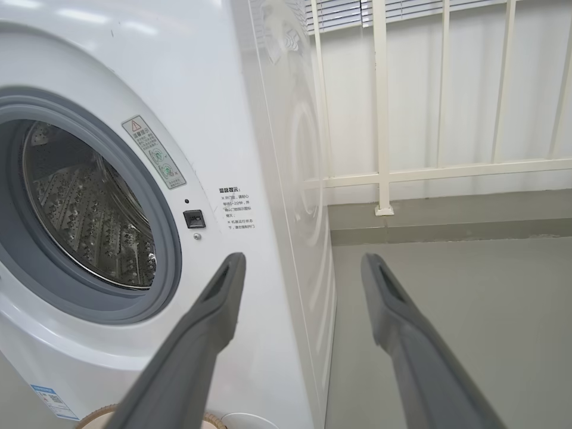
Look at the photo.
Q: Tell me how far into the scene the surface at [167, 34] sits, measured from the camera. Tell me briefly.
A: About 24.8 centimeters from the camera.
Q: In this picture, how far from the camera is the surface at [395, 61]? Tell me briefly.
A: Roughly 108.4 centimeters from the viewpoint.
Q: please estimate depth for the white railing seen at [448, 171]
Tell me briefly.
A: Looks like 112.5 centimeters.
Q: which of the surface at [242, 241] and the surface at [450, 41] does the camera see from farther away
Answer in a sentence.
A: It would be the surface at [450, 41].
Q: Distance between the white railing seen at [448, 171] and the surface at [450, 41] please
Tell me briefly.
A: Straight line: 44.4 centimeters.
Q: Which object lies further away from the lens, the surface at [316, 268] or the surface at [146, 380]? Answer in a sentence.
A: The farther one is the surface at [316, 268].
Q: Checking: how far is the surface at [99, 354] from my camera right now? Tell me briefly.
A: Roughly 47.0 centimeters.
